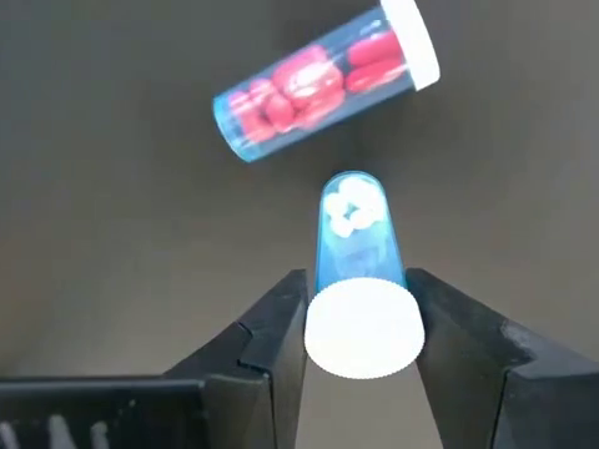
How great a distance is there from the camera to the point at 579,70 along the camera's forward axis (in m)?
0.12

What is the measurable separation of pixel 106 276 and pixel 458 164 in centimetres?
14.4

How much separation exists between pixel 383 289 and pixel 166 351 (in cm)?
13.2

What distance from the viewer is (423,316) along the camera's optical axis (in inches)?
3.45

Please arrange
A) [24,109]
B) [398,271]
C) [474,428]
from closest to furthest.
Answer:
[474,428], [398,271], [24,109]

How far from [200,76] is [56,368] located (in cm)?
15.2

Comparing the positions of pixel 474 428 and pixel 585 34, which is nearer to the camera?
pixel 474 428

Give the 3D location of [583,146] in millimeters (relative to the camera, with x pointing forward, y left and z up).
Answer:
(128, -95, 26)

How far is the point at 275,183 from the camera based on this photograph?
147 millimetres

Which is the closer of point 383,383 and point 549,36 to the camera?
point 549,36

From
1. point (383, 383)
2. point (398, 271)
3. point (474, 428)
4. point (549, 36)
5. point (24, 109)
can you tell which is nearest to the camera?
point (474, 428)

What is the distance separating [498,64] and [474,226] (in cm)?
5.5

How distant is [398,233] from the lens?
0.15 metres

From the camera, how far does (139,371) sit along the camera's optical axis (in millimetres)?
190

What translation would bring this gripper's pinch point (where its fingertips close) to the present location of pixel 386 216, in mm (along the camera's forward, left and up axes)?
(13, -8, 20)

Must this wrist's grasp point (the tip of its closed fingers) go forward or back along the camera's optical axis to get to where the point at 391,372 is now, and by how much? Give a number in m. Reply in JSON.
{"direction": "back", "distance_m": 0.020}

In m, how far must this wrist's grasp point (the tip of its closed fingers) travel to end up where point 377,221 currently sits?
0.02

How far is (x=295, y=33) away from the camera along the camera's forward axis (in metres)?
0.13

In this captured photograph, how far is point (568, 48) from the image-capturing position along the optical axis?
11.8 centimetres

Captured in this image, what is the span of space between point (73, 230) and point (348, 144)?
113 millimetres

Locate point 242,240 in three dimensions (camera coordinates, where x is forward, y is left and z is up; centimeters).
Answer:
(15.7, 2.1, -0.6)

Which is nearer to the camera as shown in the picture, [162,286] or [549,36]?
[549,36]

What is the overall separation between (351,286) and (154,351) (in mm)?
132

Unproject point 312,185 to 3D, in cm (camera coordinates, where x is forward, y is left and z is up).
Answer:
(14.5, -0.5, 1.4)

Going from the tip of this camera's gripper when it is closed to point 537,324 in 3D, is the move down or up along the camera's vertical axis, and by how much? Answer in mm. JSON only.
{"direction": "down", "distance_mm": 22}

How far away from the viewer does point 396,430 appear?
0.19 metres

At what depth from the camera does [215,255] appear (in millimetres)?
161
